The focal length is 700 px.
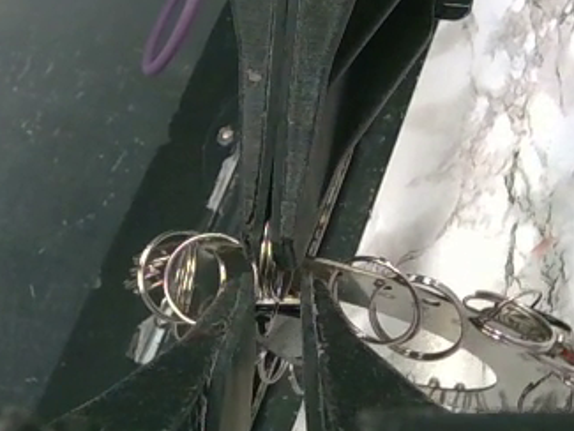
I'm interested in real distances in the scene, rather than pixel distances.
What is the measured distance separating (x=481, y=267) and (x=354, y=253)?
0.067m

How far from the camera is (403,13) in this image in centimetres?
16.6

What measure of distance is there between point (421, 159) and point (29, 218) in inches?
10.42

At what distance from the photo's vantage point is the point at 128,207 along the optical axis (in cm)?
43.7

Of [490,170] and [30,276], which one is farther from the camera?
[30,276]

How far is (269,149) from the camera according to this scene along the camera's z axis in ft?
0.450

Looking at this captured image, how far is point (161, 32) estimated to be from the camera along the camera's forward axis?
1.636 feet

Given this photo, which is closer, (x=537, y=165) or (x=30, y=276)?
(x=537, y=165)

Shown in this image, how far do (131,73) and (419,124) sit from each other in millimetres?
219

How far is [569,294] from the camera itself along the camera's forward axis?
312 millimetres

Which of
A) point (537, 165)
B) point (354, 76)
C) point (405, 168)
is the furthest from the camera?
point (405, 168)

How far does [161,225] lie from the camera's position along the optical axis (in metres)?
0.421

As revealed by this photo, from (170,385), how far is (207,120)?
0.363 metres

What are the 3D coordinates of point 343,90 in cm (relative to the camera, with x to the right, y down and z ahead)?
(1.3, -2.8, 15.5)

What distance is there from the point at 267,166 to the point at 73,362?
0.996 ft

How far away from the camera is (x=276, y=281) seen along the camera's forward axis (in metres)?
0.147

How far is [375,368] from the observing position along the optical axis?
0.096 metres

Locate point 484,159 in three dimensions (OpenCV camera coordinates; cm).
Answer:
(10.3, -2.9, 35.9)

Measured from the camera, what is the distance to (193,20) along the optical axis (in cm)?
49.2

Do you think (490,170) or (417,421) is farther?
(490,170)

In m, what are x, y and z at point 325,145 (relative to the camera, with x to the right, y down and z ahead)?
(0.008, -0.015, 0.148)

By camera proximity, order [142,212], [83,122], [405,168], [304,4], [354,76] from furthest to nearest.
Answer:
[83,122] > [142,212] > [405,168] > [354,76] > [304,4]
